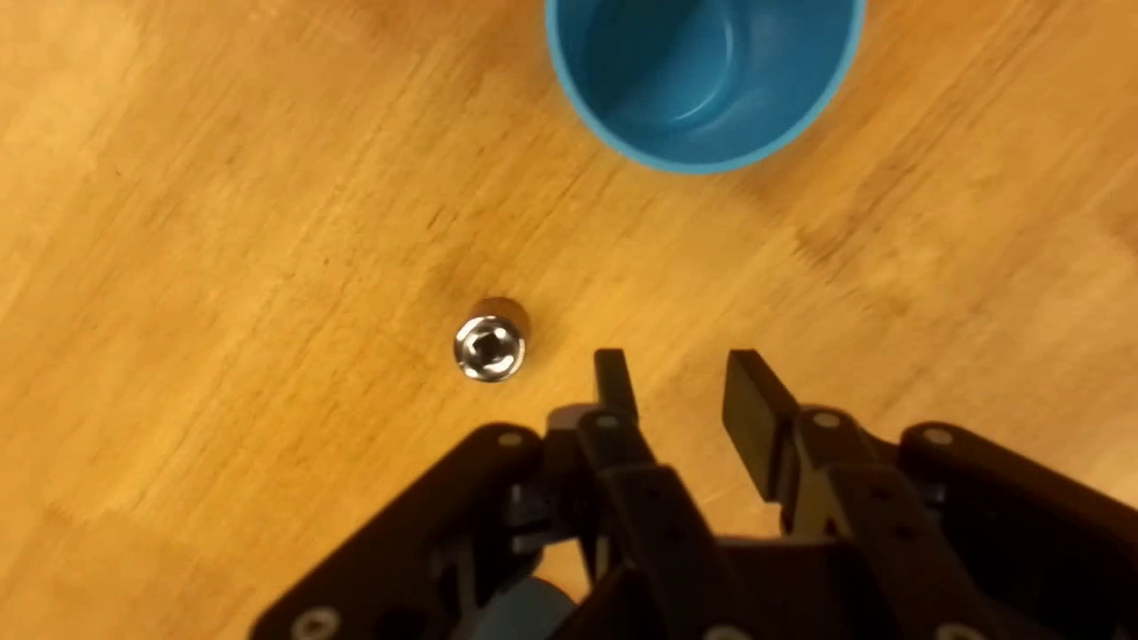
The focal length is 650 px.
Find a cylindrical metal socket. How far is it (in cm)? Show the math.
Position in the image: (492, 339)
Endpoints: (482, 381), (499, 298)
Size in the image = √((499 − 482)² + (381 − 298)²) = 85 px
Real size ≈ 3.3 cm
Distance from the camera = focal length × real size ÷ size in the image = 650 × 3.3 ÷ 85 = 25.2 cm
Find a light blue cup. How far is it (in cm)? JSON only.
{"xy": [701, 78], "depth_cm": 23.6}
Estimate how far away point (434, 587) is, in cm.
8.7
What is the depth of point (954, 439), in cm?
11.9
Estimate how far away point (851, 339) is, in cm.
26.4
